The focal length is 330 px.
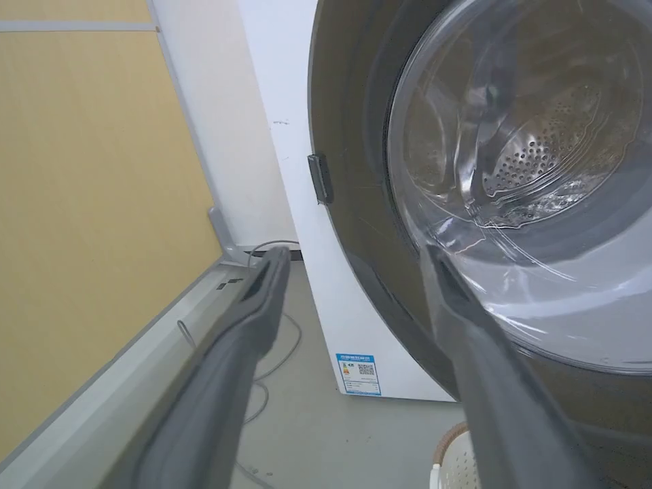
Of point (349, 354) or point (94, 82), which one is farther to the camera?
point (94, 82)

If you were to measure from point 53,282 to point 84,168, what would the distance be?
0.826 ft

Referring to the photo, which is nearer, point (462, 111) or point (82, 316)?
point (462, 111)

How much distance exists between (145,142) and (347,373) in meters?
0.768

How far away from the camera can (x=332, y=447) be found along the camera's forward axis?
0.593 meters

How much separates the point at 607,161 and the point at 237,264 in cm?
106.2

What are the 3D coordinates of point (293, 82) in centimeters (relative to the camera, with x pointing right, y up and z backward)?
(-3.7, 18.2, -37.3)

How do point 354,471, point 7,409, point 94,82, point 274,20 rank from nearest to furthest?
point 274,20, point 354,471, point 7,409, point 94,82

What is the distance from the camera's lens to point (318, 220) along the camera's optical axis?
451 millimetres

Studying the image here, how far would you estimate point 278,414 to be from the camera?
26.84 inches

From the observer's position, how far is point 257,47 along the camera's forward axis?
36.5cm

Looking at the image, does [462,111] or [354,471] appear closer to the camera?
[462,111]

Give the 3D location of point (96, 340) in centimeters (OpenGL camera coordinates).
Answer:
(-52.4, -22.0, -80.8)

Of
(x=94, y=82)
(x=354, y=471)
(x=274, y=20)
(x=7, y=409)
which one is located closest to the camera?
(x=274, y=20)

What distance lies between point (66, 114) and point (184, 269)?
1.575 ft

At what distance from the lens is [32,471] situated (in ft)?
2.238

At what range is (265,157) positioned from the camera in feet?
3.354

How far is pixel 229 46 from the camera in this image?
0.883 m

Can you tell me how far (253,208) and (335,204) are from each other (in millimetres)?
787

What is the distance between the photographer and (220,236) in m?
1.150

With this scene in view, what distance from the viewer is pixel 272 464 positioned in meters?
0.600

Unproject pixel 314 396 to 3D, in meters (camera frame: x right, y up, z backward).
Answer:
(-0.023, -0.314, -0.697)

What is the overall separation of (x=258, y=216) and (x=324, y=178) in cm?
78.9
